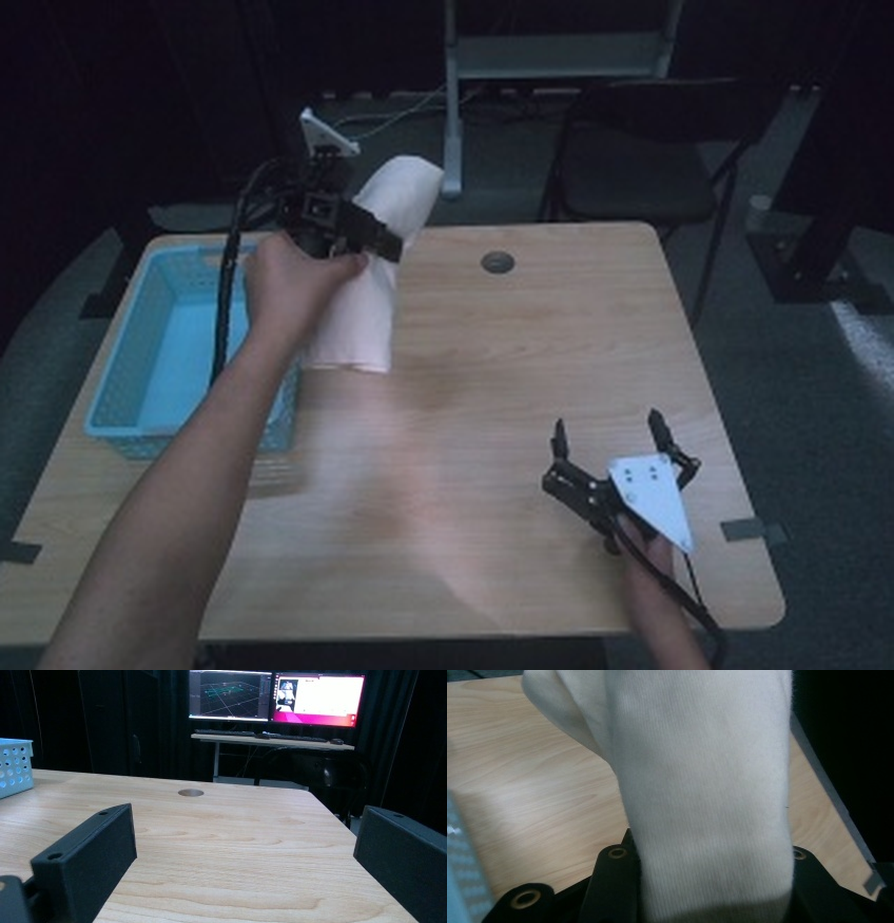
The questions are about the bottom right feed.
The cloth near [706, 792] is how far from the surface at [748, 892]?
2.9 cm.
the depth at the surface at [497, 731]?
27.5 cm.
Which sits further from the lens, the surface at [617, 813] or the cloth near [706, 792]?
The surface at [617, 813].
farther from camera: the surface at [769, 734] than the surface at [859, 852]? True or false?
False.
